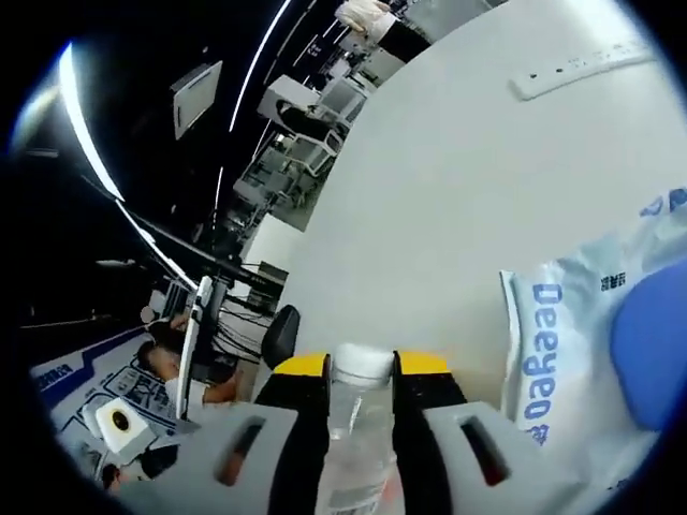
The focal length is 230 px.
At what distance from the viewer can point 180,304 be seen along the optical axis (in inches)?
134.83

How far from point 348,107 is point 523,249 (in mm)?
2811

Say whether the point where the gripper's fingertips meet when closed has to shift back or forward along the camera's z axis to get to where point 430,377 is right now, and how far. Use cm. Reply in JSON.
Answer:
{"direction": "back", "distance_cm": 5.0}

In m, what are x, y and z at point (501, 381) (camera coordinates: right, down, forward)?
(0.073, 0.066, 0.082)

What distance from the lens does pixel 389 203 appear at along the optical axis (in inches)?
9.85

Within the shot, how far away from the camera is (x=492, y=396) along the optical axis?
81mm

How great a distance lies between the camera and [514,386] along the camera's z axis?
0.060 meters

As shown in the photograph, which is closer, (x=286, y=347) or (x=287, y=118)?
(x=286, y=347)

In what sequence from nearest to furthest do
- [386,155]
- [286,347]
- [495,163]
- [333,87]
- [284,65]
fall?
[495,163] < [286,347] < [386,155] < [333,87] < [284,65]

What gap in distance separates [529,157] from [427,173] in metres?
0.110

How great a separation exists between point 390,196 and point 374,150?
0.163 meters

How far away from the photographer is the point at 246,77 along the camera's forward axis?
3.005 metres

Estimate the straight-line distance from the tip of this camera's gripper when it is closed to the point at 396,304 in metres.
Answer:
0.050

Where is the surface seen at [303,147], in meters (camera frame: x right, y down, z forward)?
(-0.680, -1.306, 2.599)

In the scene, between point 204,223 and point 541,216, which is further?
point 204,223

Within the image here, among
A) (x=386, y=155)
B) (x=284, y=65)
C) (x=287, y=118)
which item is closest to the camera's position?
(x=386, y=155)

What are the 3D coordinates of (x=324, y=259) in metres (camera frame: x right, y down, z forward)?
(-0.047, 0.012, 0.327)

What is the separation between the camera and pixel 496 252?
12.0 cm

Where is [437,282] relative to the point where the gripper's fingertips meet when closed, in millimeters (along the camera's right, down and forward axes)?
(45, -33, 22)

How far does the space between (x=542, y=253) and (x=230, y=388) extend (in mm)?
1482

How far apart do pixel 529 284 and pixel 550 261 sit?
3.6cm

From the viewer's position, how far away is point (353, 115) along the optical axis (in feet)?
7.839

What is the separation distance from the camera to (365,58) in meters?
3.473

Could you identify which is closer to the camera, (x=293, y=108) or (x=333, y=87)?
(x=333, y=87)

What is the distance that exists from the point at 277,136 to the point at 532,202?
519.3cm

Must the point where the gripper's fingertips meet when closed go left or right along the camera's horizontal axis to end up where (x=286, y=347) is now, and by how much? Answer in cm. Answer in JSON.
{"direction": "left", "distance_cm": 10.4}

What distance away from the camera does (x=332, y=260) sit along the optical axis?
303 millimetres
